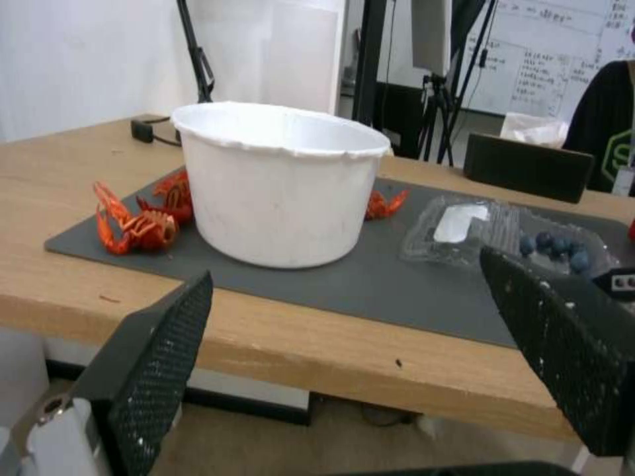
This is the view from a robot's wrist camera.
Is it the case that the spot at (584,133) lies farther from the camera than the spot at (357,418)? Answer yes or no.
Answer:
Yes.
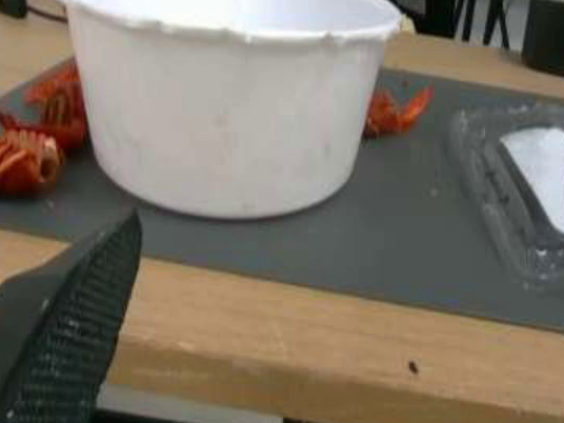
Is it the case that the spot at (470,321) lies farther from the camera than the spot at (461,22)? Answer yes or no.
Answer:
No.
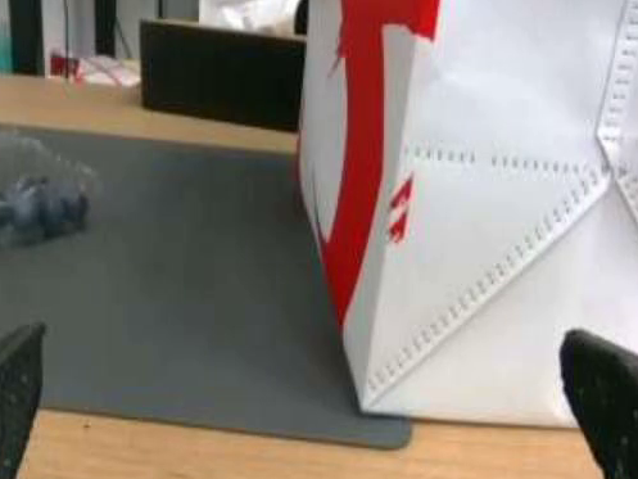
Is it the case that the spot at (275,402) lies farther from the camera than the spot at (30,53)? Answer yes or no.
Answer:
No.
